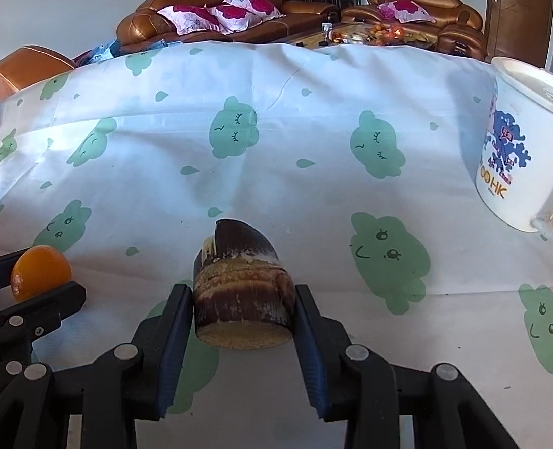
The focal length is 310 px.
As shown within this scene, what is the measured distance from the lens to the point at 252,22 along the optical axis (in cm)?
218.2

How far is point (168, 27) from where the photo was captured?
1.888 m

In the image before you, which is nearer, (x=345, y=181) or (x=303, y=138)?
(x=345, y=181)

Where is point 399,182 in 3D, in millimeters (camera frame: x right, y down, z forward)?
(88, -29, 208)

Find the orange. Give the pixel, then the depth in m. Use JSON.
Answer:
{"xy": [39, 271], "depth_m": 0.125}

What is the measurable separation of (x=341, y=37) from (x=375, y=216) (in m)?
1.779

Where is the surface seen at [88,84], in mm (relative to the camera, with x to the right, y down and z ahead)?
(-209, -159, 278)

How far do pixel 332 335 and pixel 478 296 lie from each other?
4.28 inches

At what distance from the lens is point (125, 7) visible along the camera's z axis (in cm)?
192.3

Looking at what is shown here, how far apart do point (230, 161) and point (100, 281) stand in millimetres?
128

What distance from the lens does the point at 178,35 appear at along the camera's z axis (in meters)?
1.809

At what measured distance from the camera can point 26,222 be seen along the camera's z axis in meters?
0.193

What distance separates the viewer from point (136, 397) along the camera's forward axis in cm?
6.3

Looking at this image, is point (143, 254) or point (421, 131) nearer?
point (143, 254)

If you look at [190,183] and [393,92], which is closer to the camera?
[190,183]

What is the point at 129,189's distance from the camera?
21.2 centimetres

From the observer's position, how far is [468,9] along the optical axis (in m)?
2.229

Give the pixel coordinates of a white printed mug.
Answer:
(538,148)

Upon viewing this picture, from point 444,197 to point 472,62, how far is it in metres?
0.171
